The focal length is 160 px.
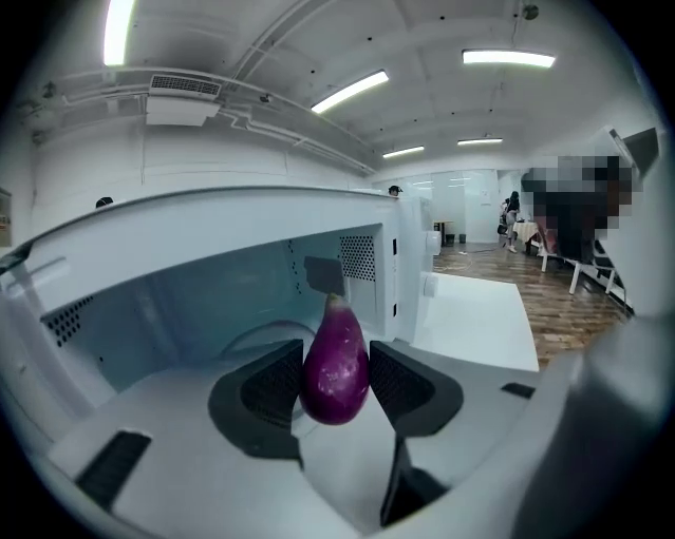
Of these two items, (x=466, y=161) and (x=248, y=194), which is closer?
(x=248, y=194)

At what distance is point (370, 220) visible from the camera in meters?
0.173

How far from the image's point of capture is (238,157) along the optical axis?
2130mm

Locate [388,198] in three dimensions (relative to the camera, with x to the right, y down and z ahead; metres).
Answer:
(0.067, -0.094, 0.195)

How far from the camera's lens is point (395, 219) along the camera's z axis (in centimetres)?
21.7

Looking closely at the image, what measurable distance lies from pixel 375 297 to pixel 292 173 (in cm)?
369.7

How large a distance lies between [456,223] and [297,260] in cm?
599.4

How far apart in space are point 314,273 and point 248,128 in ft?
9.838

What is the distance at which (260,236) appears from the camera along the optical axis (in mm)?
94

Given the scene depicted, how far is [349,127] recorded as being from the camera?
11.715 feet

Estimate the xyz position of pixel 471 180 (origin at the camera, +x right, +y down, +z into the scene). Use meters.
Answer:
(4.282, -2.818, 3.801)

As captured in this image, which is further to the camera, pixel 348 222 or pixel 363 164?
pixel 363 164

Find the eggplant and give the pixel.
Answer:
(337, 353)

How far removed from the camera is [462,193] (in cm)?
410.4

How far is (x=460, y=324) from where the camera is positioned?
12.34 inches

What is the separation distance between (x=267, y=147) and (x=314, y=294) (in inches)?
138.31

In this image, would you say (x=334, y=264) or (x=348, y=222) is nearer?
(x=348, y=222)

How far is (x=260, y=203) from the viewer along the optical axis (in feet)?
0.294
